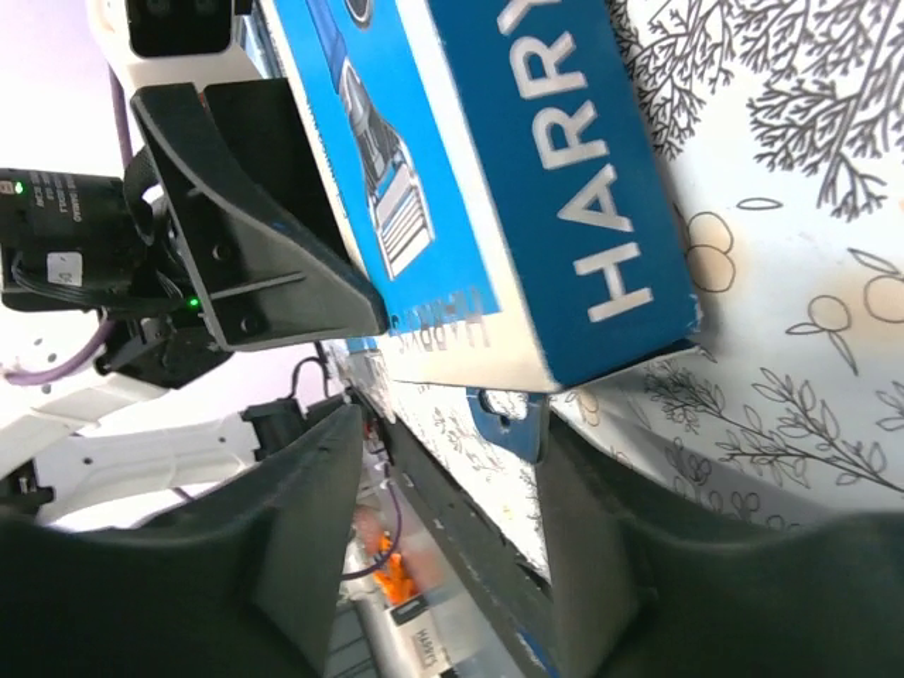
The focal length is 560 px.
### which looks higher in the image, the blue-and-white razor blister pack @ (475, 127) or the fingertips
the blue-and-white razor blister pack @ (475, 127)

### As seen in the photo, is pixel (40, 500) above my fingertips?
no

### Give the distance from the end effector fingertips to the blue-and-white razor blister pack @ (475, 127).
around 3.2in

